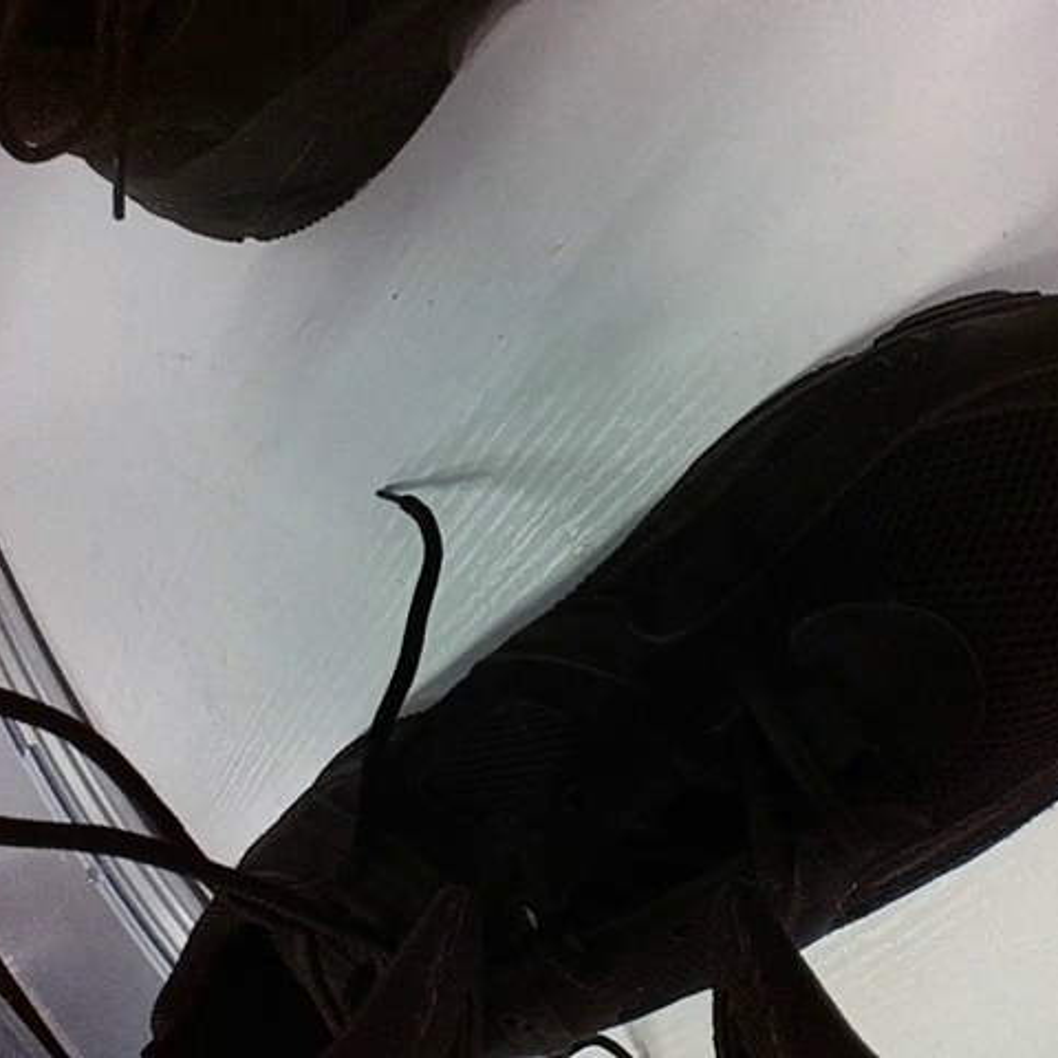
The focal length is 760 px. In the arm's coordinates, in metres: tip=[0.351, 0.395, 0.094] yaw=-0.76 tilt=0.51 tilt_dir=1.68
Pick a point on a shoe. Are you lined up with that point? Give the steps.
Shoe: pixel (959, 556)
Where the gripper would land: (644, 868)
Error right in the picture ≈ 0.040 m
Error up in the picture ≈ 0.046 m
Picture right, in the arm's axes = (cos(yaw), sin(yaw)) = (cos(-0.76), sin(-0.76)) = (0.725, -0.689)
Picture up, in the arm's axes = (-sin(yaw), cos(yaw)) = (0.689, 0.725)
Move = error right × picture right + error up × picture up = 0.040 × (0.725, -0.689) + 0.046 × (0.689, 0.725) = (0.061, 0.006) m
Target = tip + move = (0.351, 0.395) + (0.061, 0.006) = (0.412, 0.401) m
Length of the move = √(0.061² + 0.006²) = 0.061 m
Lined up (within 0.02 m)? 0.061 ≥ 0.02, so no
